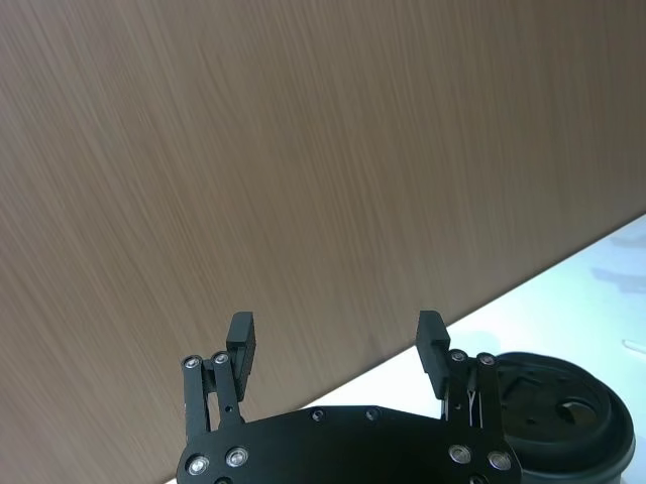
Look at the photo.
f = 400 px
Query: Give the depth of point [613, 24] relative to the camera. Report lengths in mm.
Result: 497 mm
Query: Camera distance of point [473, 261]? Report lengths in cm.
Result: 49.4 cm
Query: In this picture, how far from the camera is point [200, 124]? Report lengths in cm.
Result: 34.1 cm
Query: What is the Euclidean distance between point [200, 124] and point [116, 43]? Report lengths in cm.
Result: 8.4 cm
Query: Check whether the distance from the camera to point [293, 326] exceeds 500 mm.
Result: No
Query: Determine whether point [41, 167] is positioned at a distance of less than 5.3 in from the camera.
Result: No
